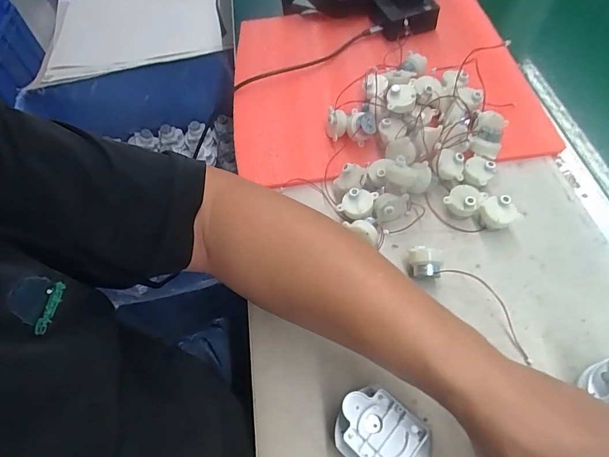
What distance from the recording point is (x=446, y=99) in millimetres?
424

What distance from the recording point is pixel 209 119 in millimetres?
946

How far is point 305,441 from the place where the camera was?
12.02 inches

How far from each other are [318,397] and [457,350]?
0.144 meters

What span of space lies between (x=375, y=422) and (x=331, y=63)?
45.3 cm

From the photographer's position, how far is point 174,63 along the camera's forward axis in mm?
882

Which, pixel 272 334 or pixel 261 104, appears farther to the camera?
pixel 261 104

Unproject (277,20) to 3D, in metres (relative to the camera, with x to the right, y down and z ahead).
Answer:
(-0.042, -0.324, 0.593)

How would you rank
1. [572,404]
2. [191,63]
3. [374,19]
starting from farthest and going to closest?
[191,63]
[374,19]
[572,404]

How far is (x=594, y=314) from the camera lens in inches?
13.38

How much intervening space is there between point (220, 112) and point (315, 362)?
74.7 centimetres

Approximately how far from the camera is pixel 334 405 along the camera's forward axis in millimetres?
314

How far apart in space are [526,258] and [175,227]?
32.6 centimetres

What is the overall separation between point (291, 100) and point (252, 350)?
1.061 feet

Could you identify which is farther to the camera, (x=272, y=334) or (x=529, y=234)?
(x=529, y=234)

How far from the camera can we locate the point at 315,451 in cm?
30.1

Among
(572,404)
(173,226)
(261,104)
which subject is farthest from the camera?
(261,104)

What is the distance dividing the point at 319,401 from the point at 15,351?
219mm

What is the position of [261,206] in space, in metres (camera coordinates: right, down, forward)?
(-0.032, -0.016, 0.283)

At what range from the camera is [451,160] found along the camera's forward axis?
1.335 ft

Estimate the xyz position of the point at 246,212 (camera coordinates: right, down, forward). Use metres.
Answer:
(-0.043, -0.012, 0.281)

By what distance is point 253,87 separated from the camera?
51.1cm

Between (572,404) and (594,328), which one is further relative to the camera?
(594,328)
